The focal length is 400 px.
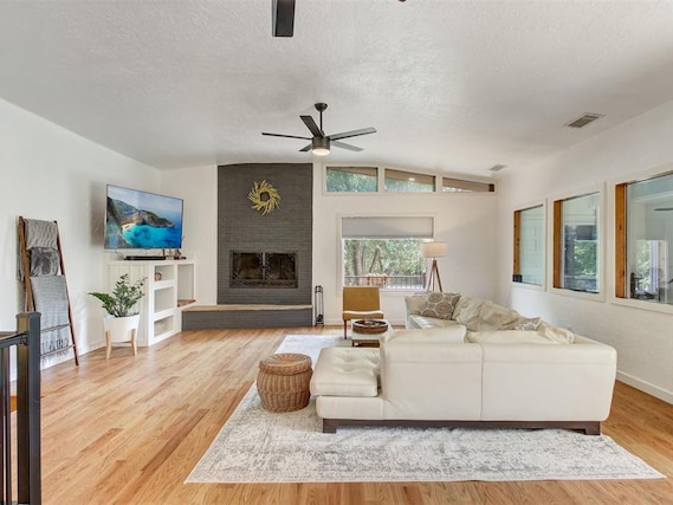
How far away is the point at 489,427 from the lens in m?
2.88

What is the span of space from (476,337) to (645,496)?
1246 millimetres

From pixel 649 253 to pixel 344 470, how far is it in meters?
3.61

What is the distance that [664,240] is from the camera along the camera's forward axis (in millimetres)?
3773

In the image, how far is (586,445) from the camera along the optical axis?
8.95 ft

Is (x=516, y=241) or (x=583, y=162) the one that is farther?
(x=516, y=241)

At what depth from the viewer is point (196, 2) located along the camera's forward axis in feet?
8.41

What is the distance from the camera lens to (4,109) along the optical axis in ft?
13.2

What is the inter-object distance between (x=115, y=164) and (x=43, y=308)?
253 centimetres

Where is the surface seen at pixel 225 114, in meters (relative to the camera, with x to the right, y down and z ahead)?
(-1.26, -1.57, 4.61)

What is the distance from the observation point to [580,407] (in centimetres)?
281

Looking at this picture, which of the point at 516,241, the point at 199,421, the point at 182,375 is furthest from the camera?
the point at 516,241

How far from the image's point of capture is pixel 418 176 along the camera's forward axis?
7.47m

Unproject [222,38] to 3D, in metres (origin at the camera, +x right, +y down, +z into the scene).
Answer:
(-0.83, -1.56, 2.96)

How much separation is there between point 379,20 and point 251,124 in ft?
8.80

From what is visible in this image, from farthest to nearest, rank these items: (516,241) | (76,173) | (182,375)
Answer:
(516,241) > (76,173) > (182,375)

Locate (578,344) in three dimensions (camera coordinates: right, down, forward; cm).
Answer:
(175, 66, 288)

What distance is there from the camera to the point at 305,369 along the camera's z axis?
11.0 ft

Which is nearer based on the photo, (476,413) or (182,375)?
(476,413)

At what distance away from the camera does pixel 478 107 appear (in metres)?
4.06

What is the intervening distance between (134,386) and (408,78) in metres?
3.90

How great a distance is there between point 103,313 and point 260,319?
7.92 feet

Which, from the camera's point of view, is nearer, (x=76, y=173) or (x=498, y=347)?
(x=498, y=347)
